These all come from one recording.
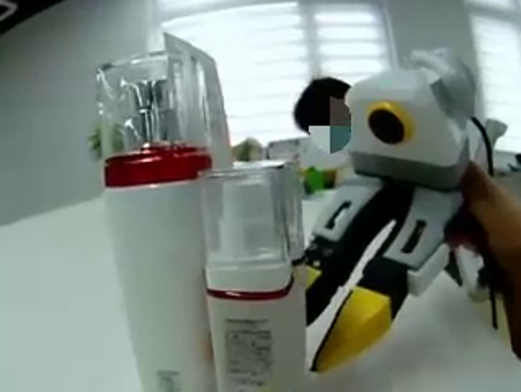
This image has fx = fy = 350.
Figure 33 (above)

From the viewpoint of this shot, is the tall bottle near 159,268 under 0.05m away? No.
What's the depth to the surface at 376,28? 2.22m.
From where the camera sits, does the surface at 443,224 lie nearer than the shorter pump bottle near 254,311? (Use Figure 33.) No.
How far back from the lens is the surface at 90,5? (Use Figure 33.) 2.38m.
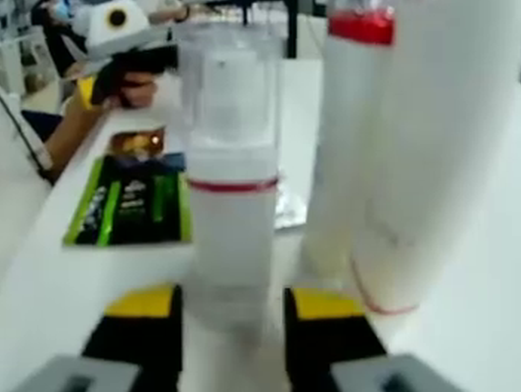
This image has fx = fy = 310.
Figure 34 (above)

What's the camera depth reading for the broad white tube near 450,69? 0.06m.
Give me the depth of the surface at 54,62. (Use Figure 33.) 2.45m.
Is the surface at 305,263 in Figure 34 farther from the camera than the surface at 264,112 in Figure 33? No.
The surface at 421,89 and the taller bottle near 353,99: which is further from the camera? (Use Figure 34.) The taller bottle near 353,99.
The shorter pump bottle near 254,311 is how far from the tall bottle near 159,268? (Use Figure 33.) 0.04m.
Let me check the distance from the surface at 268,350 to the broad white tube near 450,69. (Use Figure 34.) 0.13m.
